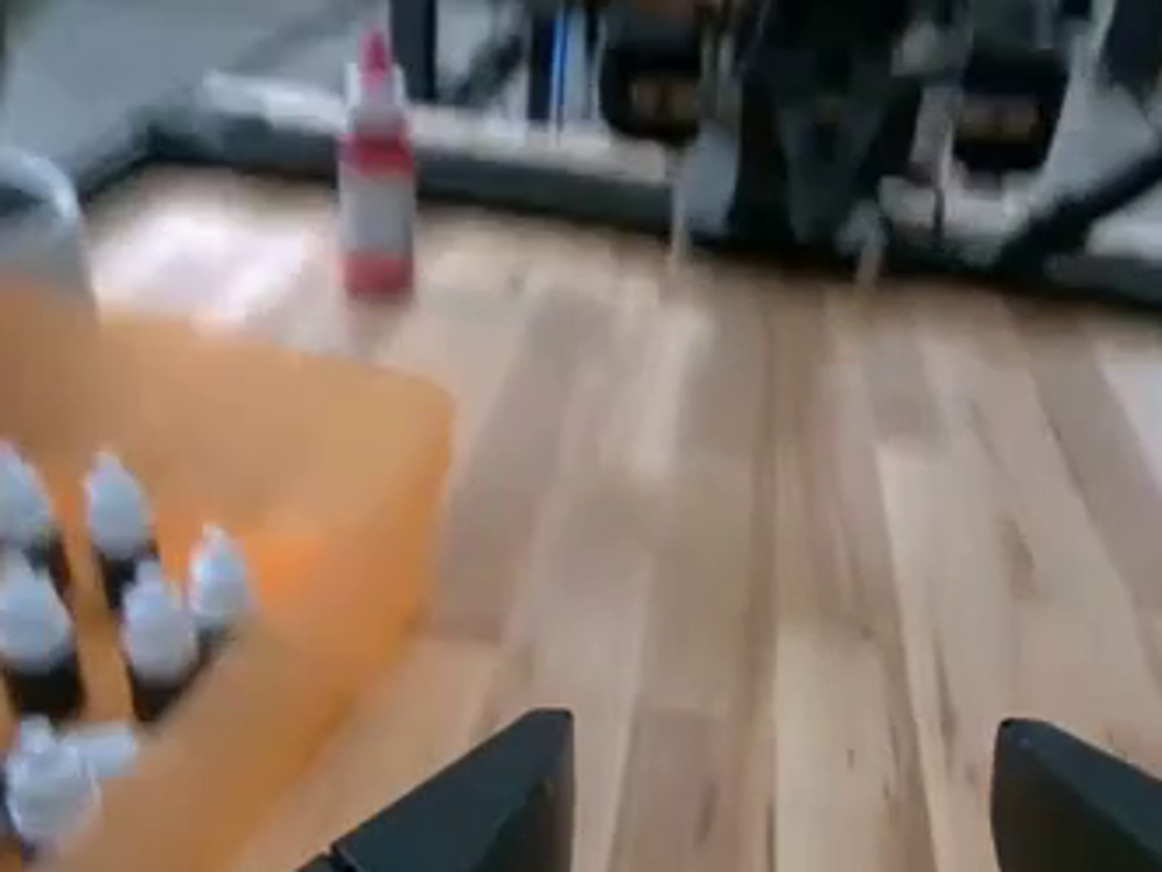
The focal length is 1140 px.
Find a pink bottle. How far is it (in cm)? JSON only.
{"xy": [379, 145], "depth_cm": 52.0}
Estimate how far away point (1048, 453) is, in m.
0.519
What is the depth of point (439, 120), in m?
0.789
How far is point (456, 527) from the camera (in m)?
0.405
